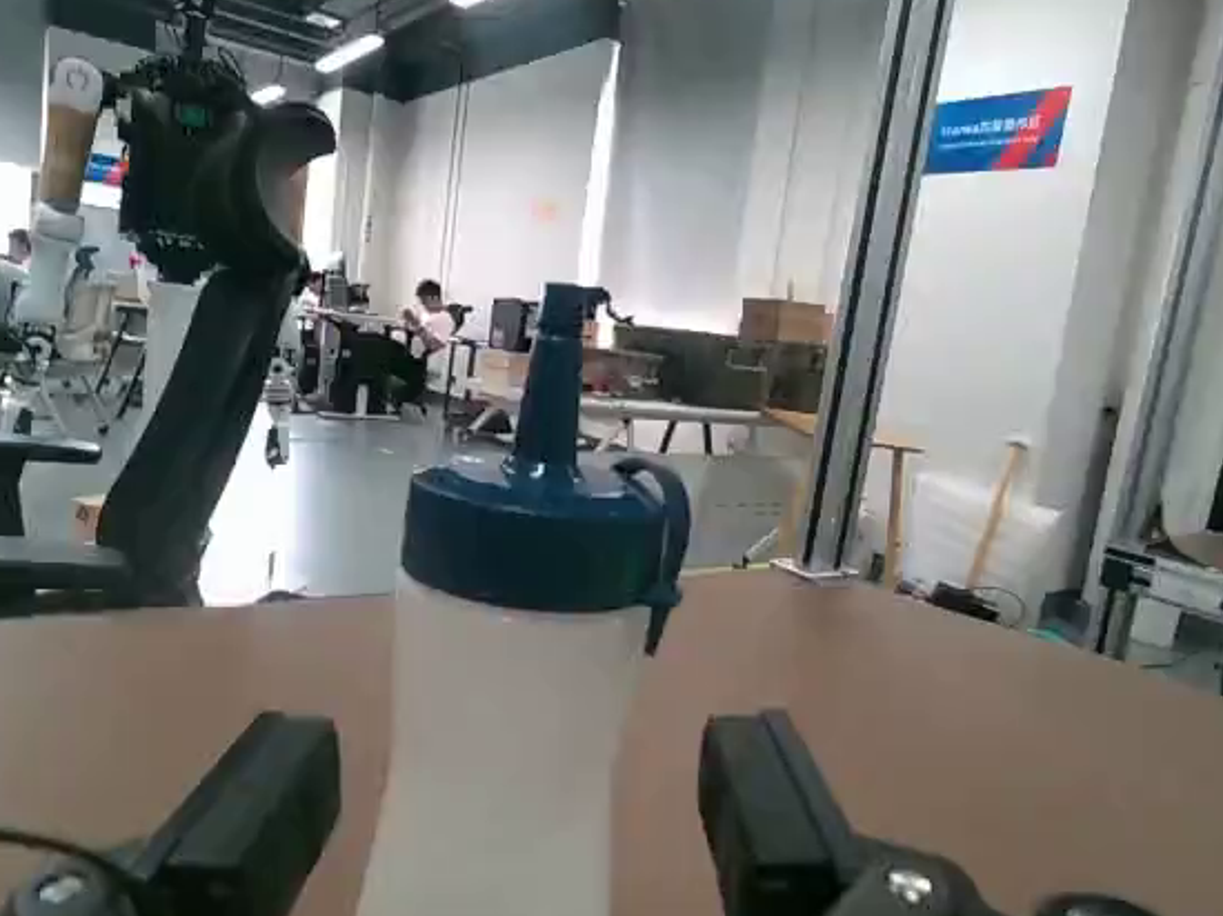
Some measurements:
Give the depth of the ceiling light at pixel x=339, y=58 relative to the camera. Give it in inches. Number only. 249.8
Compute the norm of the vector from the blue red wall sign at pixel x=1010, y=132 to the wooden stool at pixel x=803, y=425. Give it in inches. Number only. 69.7
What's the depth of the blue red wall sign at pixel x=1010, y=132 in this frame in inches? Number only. 134.1
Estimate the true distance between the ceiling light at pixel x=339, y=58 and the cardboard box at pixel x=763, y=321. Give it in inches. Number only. 186.0
